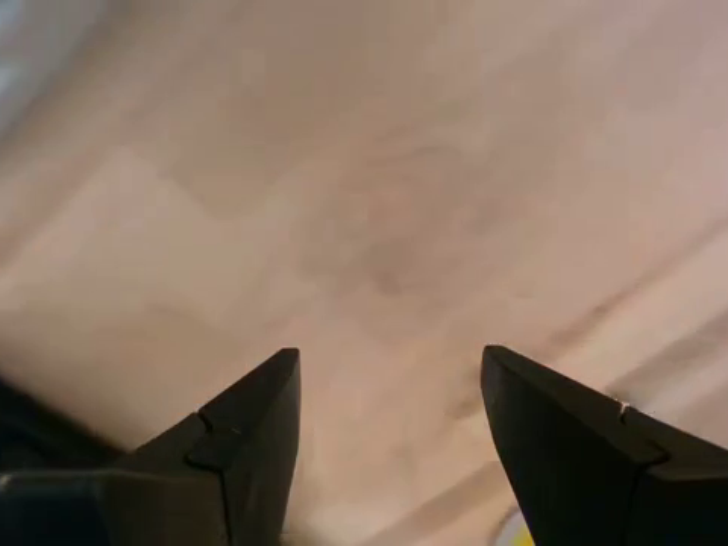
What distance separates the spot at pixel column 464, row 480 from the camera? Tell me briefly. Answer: Approximately 27.3 centimetres.
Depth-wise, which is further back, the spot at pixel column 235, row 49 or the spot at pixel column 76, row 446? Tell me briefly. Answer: Farther: the spot at pixel column 76, row 446
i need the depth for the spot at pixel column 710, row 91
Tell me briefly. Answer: Looks like 18.5 centimetres.
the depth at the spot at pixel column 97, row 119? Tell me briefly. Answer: 16.2 centimetres.
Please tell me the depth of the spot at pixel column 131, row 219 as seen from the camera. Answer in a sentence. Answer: It's about 18.0 centimetres away.
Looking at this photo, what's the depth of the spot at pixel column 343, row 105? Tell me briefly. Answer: Around 17.1 centimetres.
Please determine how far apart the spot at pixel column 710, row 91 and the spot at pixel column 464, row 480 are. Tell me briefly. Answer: Roughly 21.4 centimetres in a straight line.
